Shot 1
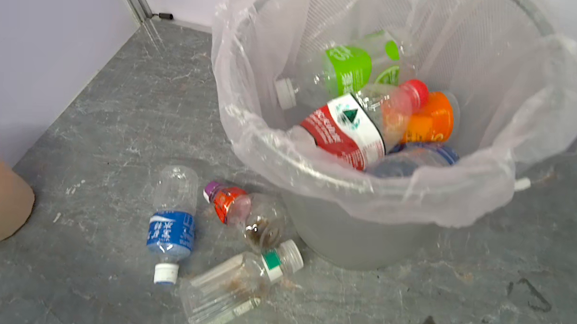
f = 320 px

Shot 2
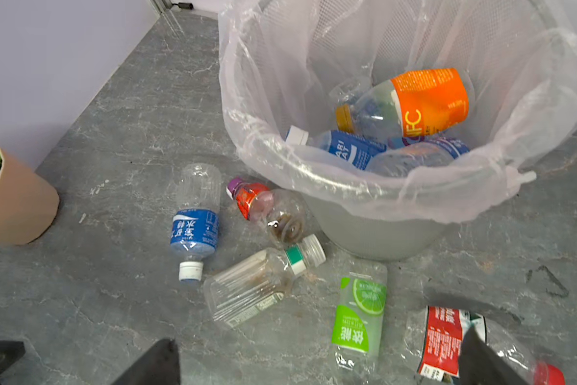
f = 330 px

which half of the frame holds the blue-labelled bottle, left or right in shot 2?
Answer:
Left
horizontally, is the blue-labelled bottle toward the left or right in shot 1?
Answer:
Left
